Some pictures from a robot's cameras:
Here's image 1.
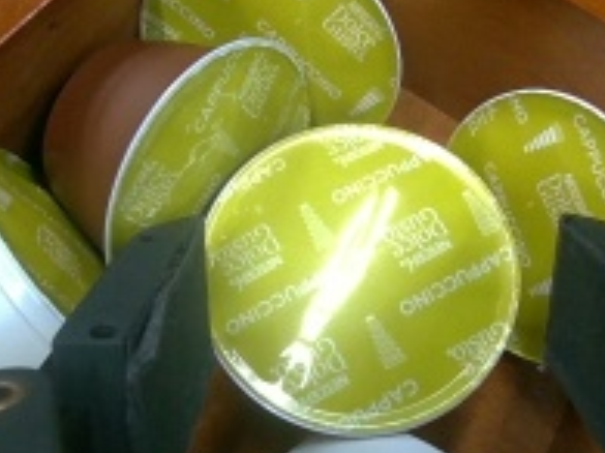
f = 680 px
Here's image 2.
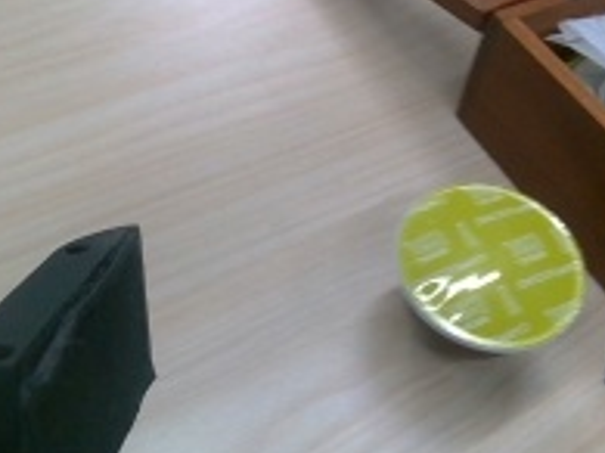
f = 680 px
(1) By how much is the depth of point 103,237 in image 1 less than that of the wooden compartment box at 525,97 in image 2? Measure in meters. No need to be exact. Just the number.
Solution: 0.11
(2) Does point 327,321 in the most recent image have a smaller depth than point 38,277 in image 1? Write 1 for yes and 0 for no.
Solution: 0
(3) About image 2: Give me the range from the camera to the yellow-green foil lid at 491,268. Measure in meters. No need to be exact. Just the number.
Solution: 0.19
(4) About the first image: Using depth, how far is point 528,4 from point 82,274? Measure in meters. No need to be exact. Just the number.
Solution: 0.10
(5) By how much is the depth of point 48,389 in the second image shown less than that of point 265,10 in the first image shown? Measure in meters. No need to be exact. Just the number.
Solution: 0.06
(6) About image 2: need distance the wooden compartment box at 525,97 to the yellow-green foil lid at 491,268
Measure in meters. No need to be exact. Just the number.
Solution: 0.07
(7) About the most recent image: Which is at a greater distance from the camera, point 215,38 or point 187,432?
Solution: point 215,38
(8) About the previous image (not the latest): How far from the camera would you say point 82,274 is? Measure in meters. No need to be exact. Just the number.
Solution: 0.11
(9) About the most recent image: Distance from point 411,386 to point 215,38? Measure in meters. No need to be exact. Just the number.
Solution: 0.16
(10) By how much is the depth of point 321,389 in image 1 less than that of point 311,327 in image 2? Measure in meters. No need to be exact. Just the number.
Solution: 0.12
